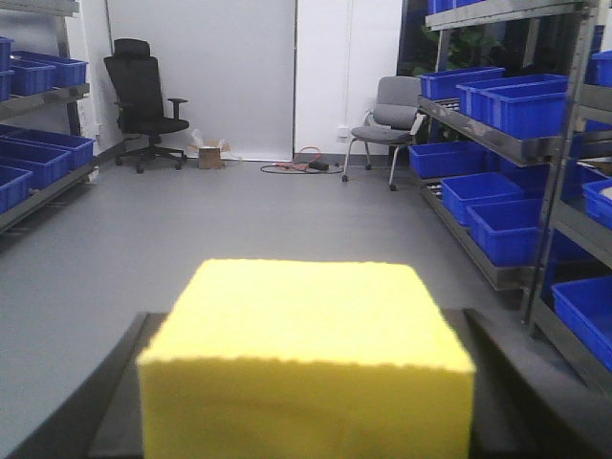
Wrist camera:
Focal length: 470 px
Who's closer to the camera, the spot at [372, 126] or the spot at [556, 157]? The spot at [556, 157]
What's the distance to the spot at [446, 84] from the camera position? ~3.17 m
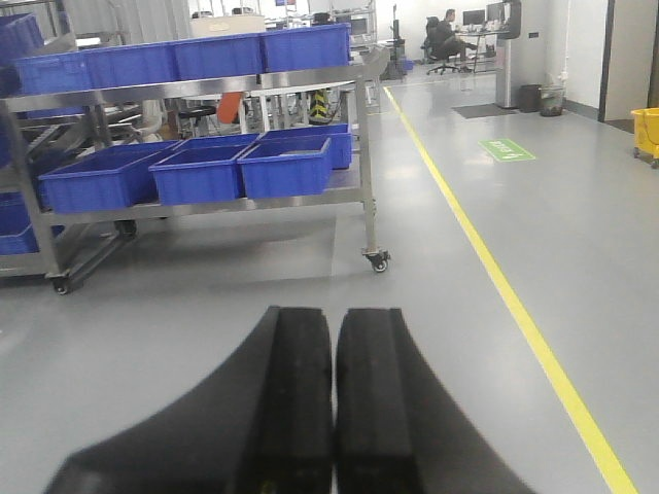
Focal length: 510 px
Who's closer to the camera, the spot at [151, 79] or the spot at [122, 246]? The spot at [151, 79]
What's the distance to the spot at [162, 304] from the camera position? ~2.14 m
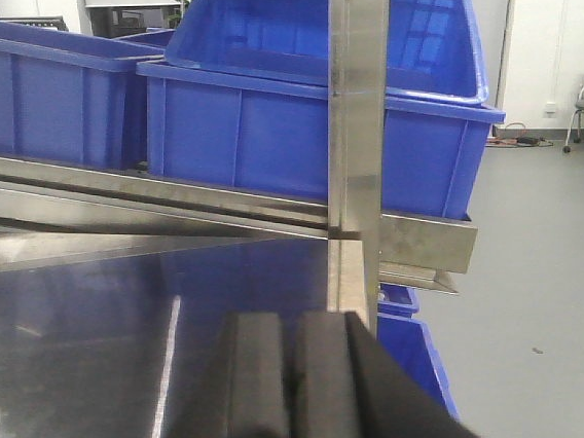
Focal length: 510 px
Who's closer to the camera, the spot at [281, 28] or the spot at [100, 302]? The spot at [100, 302]
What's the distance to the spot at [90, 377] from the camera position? ~0.36 m
